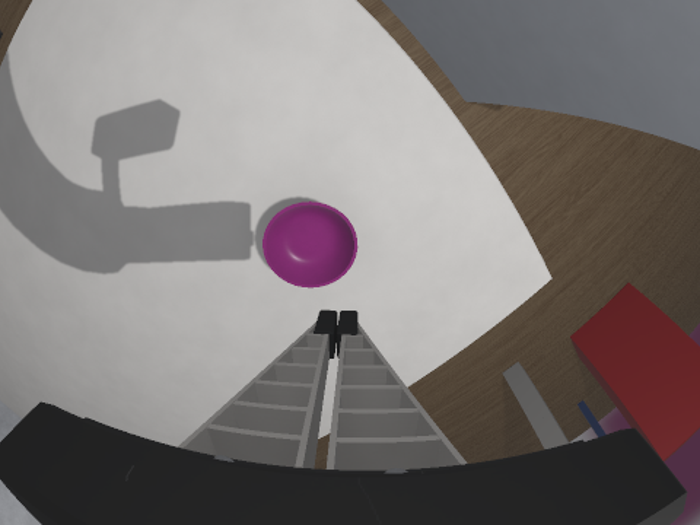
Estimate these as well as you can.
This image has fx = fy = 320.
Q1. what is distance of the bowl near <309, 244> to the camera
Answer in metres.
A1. About 0.292 m

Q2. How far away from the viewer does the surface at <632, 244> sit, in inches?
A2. About 57.4 in

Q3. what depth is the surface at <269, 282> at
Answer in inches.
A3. About 12.3 in

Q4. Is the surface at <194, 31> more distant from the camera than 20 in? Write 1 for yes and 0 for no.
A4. 0

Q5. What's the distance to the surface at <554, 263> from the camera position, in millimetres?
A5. About 1454 mm

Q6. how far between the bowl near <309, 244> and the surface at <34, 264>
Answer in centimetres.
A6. About 38.1 cm

